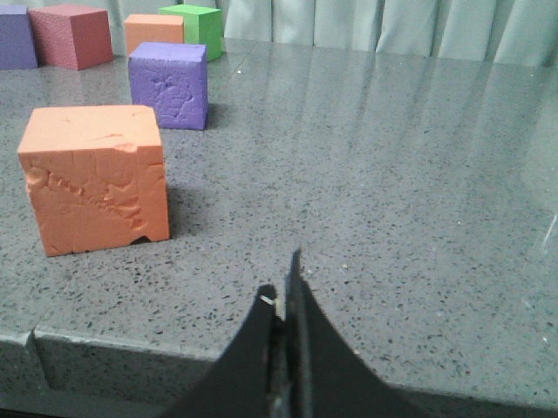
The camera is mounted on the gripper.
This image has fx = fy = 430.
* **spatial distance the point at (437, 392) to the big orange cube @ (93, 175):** 17.9 centimeters
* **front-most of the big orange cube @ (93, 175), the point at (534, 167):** The big orange cube @ (93, 175)
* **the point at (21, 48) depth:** 48.5 centimeters
